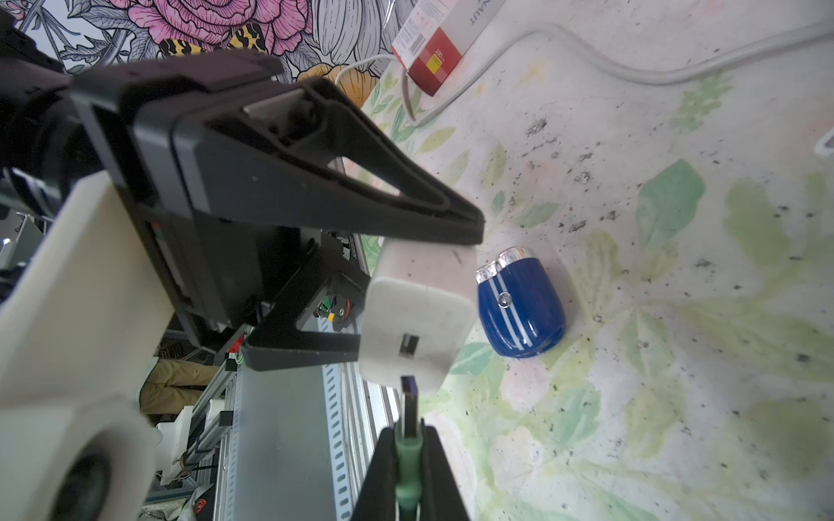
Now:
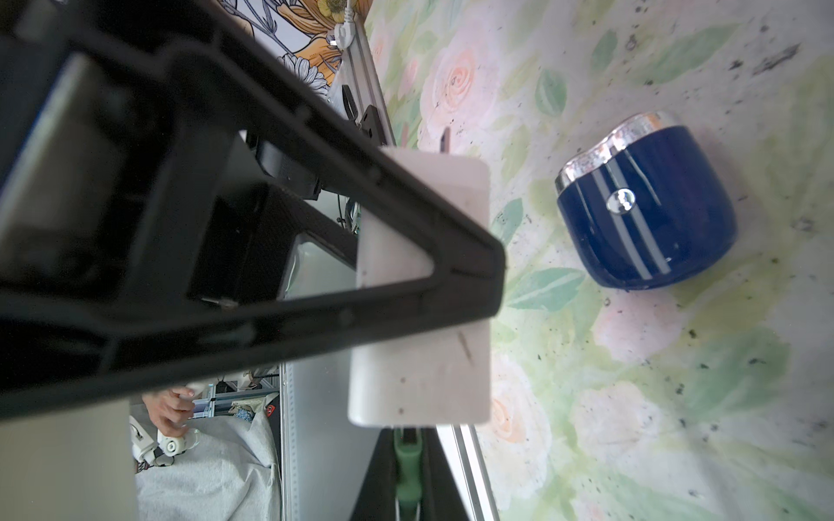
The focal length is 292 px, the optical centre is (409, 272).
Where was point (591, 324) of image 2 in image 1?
[499, 384]
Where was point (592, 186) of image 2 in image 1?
[489, 288]
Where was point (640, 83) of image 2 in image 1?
[518, 225]
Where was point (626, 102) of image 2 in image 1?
[511, 235]
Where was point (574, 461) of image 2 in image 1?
[492, 498]
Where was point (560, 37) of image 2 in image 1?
[474, 188]
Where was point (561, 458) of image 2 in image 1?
[484, 498]
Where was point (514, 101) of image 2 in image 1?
hidden
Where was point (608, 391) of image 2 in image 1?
[511, 435]
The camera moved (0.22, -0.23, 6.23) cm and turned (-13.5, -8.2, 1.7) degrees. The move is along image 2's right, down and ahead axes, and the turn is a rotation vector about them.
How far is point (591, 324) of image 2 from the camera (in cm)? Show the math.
Same point in image 1: (499, 384)
Lens distortion: small
Corrected for the turn = (499, 384) rotated by (13.5, 8.2, -1.7) degrees = (543, 311)
Parallax in x = 543 - 591 = -48 px
Pixels from centre = 543 - 409 = 134 px
Depth = (focal length * move right - pixels from centre * move ahead) / parallax = (292 * 0.22 - 134 * 6.23) / (-48) = (64.24 - 834.82) / (-48) = -770.58 / (-48) = 16.1 cm
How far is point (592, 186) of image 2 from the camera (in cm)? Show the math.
Same point in image 1: (489, 288)
Lens distortion: small
Corrected for the turn = (489, 288) rotated by (13.5, 8.2, -1.7) degrees = (537, 214)
Parallax in x = 537 - 592 = -55 px
Pixels from centre = 537 - 409 = 128 px
Depth = (focal length * move right - pixels from centre * move ahead) / parallax = (292 * 0.22 - 128 * 6.23) / (-55) = (64.24 - 797.44) / (-55) = -733.2 / (-55) = 13.3 cm
